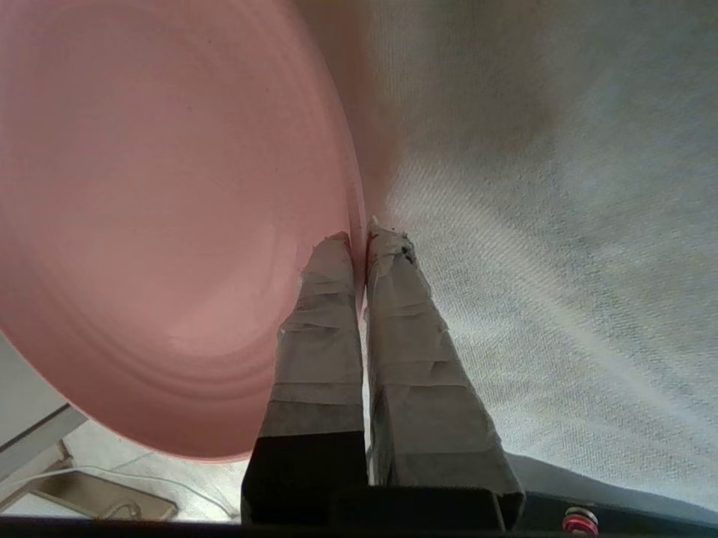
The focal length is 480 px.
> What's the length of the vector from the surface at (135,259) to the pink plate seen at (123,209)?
2.3 cm
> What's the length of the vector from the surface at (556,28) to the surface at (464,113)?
2.5 cm
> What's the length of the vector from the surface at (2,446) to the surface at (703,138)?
32.5 cm
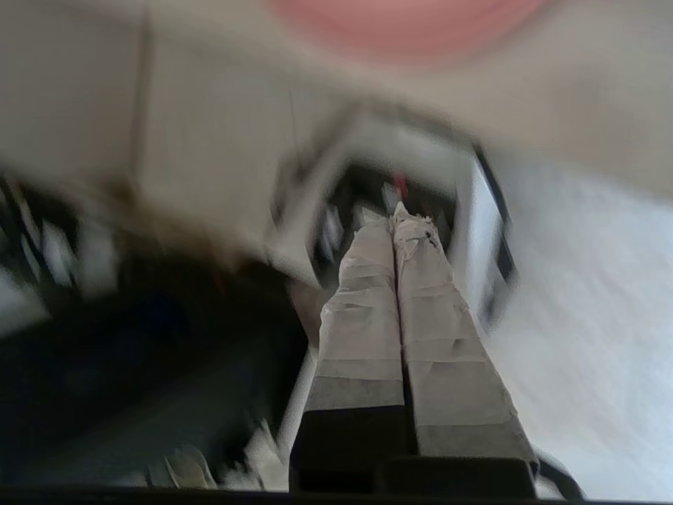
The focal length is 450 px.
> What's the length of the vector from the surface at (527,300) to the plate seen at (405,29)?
105.1 cm
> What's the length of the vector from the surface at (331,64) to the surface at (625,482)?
142.3 cm
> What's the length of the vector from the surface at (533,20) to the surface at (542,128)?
4.9 cm
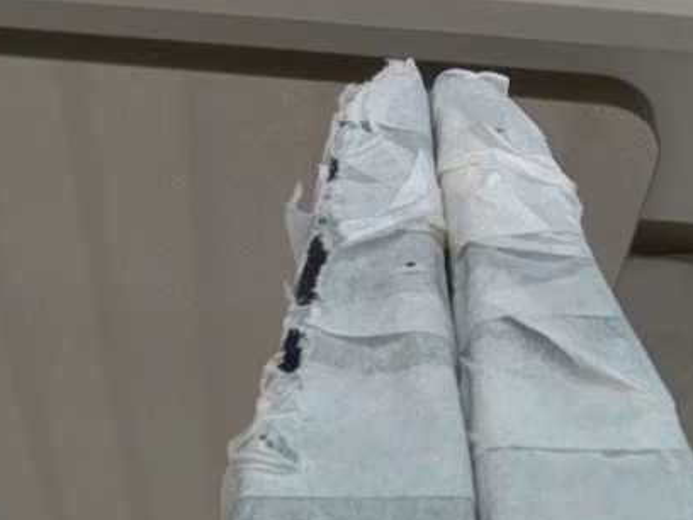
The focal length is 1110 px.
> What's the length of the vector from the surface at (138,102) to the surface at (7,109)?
4.7 cm
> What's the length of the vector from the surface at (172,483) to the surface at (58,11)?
27.7 cm
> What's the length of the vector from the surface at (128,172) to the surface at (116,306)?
7.8 cm
